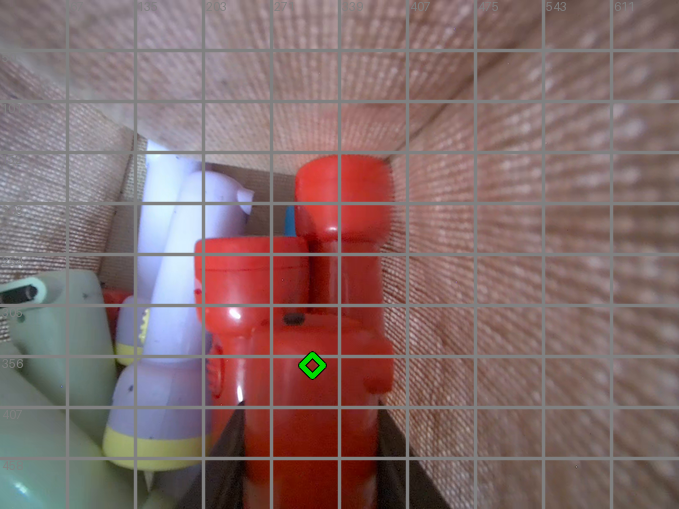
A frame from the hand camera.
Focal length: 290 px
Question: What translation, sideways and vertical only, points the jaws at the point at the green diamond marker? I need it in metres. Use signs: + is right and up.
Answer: [0.000, 0.039]

